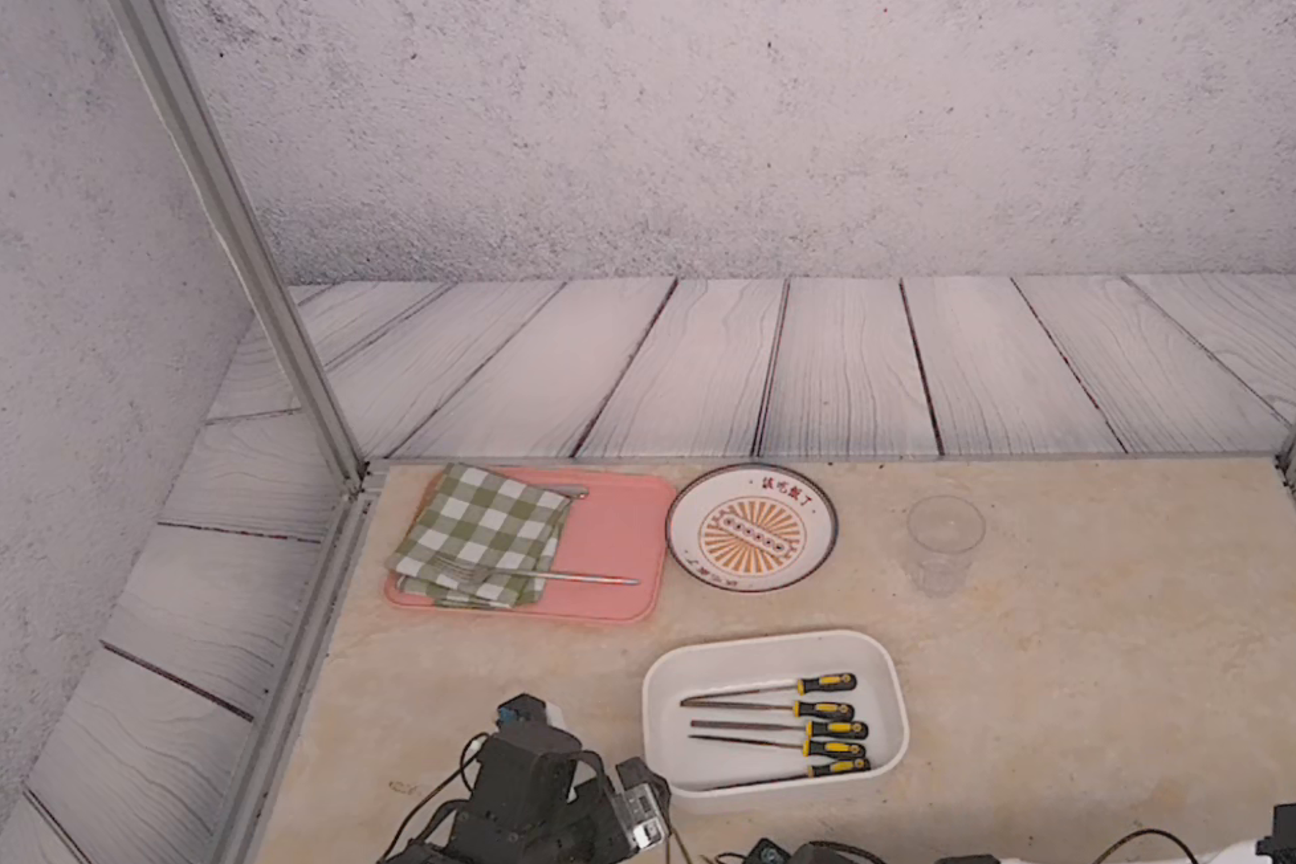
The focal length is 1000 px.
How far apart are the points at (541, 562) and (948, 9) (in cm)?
68.9
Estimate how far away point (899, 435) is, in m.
1.245
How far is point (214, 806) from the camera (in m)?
0.983
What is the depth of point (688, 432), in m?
1.242
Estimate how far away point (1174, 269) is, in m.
1.078
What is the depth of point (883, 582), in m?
1.125
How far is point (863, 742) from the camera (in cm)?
97.8
